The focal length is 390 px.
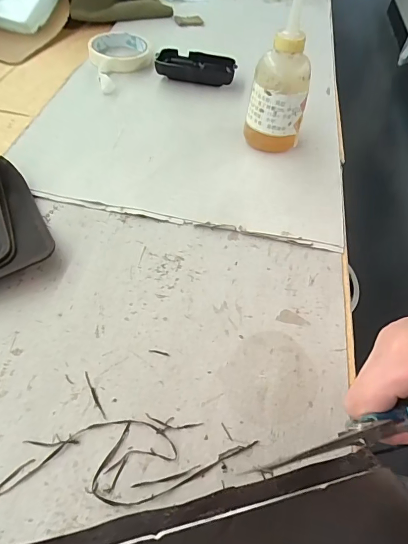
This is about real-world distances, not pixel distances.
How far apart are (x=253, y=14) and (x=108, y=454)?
86.4 cm

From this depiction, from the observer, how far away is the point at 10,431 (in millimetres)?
250

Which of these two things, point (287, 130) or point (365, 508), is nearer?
point (365, 508)

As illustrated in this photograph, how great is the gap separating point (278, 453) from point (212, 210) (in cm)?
23.1

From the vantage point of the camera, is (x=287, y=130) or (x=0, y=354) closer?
(x=0, y=354)

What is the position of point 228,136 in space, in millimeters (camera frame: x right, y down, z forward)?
(30, -163, 467)

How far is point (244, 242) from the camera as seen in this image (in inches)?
14.48

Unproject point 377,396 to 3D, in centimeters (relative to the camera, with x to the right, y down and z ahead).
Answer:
(9.9, 7.1, 22.1)

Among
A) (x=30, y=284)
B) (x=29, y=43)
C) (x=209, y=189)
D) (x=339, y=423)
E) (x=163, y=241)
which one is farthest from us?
(x=29, y=43)

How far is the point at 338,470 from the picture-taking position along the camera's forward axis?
172mm

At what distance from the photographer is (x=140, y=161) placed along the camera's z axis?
434 mm

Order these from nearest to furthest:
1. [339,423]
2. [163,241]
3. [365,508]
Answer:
[365,508], [339,423], [163,241]

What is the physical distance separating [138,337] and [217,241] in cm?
12.3

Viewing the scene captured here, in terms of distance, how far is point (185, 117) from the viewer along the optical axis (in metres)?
0.484

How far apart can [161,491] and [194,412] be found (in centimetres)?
5.1

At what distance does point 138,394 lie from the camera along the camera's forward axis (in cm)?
27.1

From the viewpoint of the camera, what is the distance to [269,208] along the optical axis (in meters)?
0.397

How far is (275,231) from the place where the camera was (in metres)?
0.375

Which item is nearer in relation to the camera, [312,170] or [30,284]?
[30,284]

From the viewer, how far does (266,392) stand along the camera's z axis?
27.7 centimetres

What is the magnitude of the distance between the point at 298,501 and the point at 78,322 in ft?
0.671

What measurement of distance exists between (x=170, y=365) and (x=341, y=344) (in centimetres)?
13.5

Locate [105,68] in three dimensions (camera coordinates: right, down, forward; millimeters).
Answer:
(-138, -284, 540)
